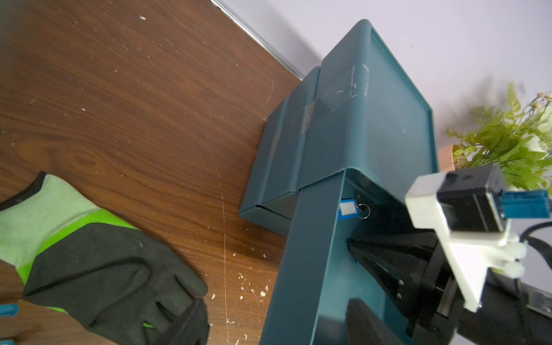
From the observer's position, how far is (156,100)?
0.310m

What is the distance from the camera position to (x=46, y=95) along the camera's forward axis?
23.9 cm

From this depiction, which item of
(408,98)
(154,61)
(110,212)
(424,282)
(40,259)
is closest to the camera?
(424,282)

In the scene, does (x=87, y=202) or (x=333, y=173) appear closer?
(x=333, y=173)

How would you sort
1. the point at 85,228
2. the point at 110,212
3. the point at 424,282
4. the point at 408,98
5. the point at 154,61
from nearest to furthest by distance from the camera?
the point at 424,282 → the point at 85,228 → the point at 110,212 → the point at 408,98 → the point at 154,61

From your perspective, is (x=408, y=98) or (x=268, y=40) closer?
(x=408, y=98)

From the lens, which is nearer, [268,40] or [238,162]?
[238,162]

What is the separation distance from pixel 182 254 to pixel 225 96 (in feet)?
0.882

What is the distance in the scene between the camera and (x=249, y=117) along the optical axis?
15.97 inches

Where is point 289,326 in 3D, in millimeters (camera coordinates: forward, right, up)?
(140, 10, -107)

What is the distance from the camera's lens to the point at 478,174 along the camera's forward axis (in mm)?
120

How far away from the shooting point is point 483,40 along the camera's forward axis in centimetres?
40.8

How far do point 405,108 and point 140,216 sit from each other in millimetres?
366

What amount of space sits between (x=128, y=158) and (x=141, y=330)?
197 millimetres

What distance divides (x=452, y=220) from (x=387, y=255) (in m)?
0.082

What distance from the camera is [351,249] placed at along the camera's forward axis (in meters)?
0.228

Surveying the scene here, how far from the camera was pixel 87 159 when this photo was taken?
241mm

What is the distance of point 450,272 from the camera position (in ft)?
0.509

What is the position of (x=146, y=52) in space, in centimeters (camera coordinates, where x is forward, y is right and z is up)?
(32.4, -20.1, 17.3)

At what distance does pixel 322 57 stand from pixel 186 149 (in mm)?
391

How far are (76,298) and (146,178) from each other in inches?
5.48

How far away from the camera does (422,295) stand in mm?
160

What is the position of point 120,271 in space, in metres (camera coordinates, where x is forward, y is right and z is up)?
(0.217, -0.176, -0.106)
